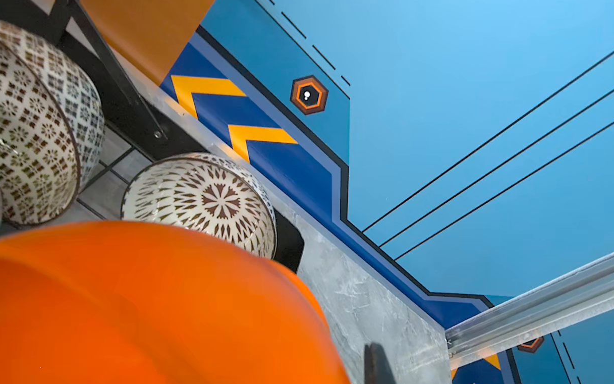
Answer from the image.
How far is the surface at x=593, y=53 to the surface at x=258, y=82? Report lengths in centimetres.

36.6

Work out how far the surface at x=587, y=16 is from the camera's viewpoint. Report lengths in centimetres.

29.1

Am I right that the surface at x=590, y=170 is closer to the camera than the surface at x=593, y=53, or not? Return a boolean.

False

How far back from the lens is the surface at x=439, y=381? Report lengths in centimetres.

47.4

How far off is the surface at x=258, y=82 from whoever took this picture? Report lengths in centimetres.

41.0

